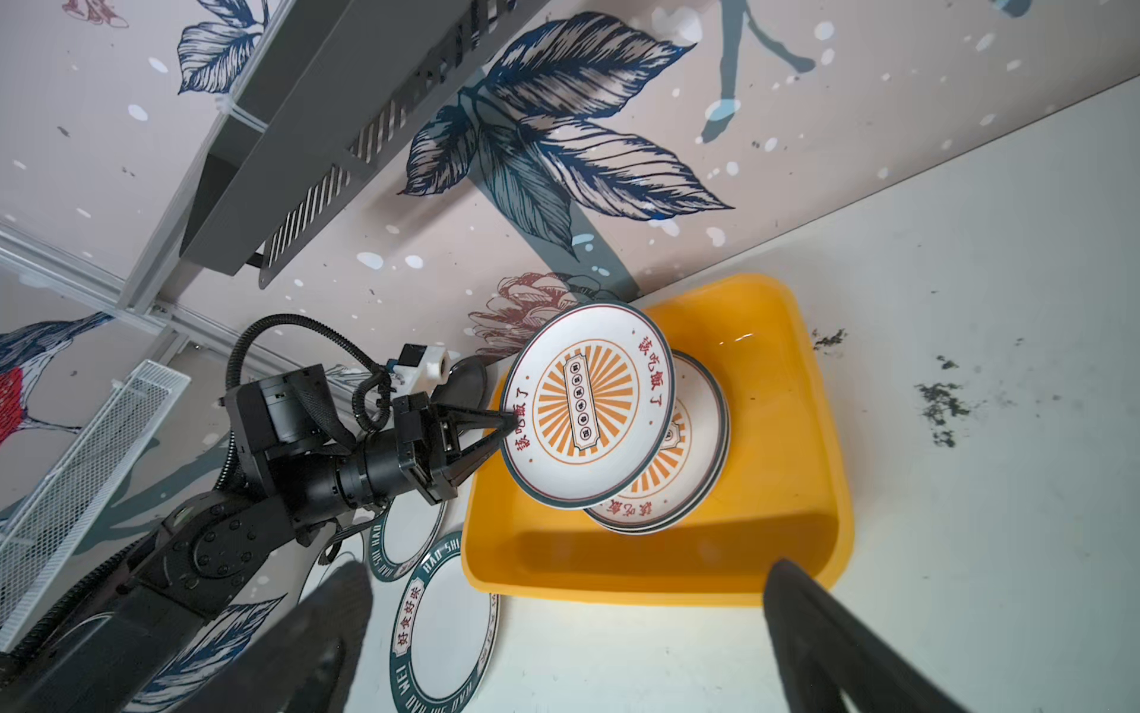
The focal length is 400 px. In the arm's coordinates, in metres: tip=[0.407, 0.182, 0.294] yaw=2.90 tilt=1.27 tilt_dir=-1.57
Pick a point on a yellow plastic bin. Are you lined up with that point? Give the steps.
Yellow plastic bin: pixel (773, 511)
Going straight down, the gripper lands at: (824, 669)
Offset right in the picture: about 0.002 m
Offset up in the picture: about 0.095 m
Picture right, in the arm's axes = (cos(yaw), sin(yaw)) = (cos(2.90), sin(2.90)) = (-0.971, 0.239)
Picture up, in the arm's axes = (-sin(yaw), cos(yaw)) = (-0.239, -0.971)
Move = offset right * picture right + offset up * picture up = 0.002 * (-0.971, 0.239) + 0.095 * (-0.239, -0.971) = (-0.025, -0.092) m
Goal = tip + move = (0.407, 0.182) + (-0.025, -0.092) = (0.382, 0.090) m
Length of the move = sqrt((-0.025)^2 + (-0.092)^2) = 0.095 m
Lined up (within 0.02 m)? 0.095 >= 0.02, so no
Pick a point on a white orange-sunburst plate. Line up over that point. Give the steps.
White orange-sunburst plate: pixel (674, 483)
Going straight down, the gripper lands at: (824, 669)
Offset right in the picture: about -0.067 m
Offset up in the picture: about 0.128 m
Picture right, in the arm's axes = (cos(yaw), sin(yaw)) = (cos(2.90), sin(2.90)) = (-0.971, 0.239)
Picture up, in the arm's axes = (-sin(yaw), cos(yaw)) = (-0.239, -0.971)
Move = offset right * picture right + offset up * picture up = -0.067 * (-0.971, 0.239) + 0.128 * (-0.239, -0.971) = (0.034, -0.140) m
Goal = tip + move = (0.407, 0.182) + (0.034, -0.140) = (0.441, 0.042) m
Length of the move = sqrt(0.034^2 + (-0.140)^2) = 0.144 m
Already lined up (within 0.02 m)? 0.144 >= 0.02, so no
